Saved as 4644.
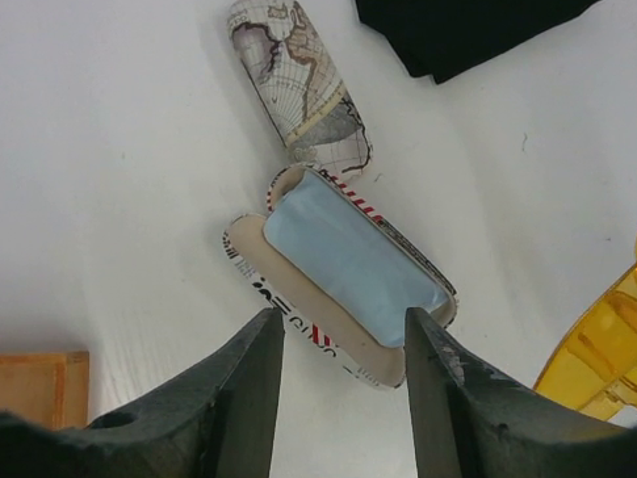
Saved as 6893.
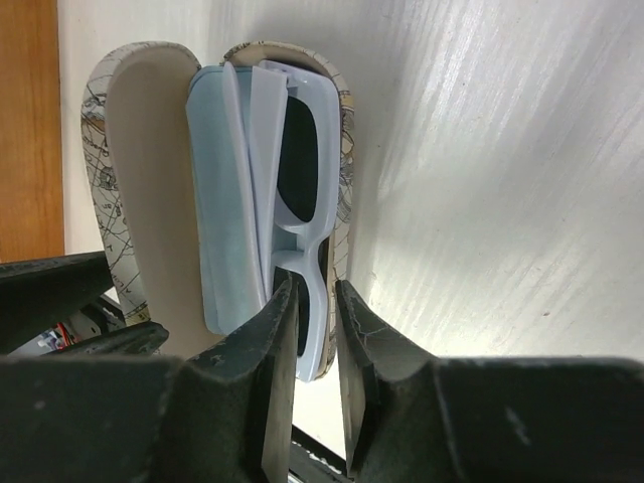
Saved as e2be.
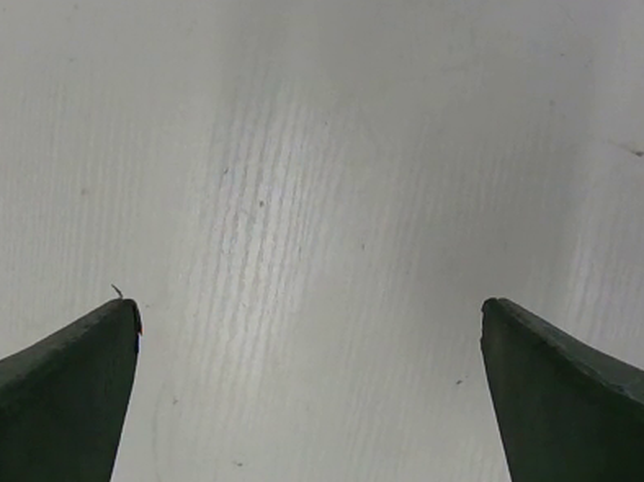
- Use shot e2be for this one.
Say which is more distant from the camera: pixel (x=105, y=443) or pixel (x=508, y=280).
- pixel (x=508, y=280)
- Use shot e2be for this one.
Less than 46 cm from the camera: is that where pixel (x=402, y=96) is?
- yep
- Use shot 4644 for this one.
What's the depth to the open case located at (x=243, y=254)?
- 33.2 cm
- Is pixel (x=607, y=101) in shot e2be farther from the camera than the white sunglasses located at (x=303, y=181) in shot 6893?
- yep
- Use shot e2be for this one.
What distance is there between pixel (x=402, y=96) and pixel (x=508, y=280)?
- 8.1 cm
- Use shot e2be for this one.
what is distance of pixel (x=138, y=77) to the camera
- 27.4 cm
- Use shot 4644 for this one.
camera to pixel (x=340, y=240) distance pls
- 36.0 cm
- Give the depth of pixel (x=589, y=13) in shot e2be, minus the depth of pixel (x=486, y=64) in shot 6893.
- 11.0 cm
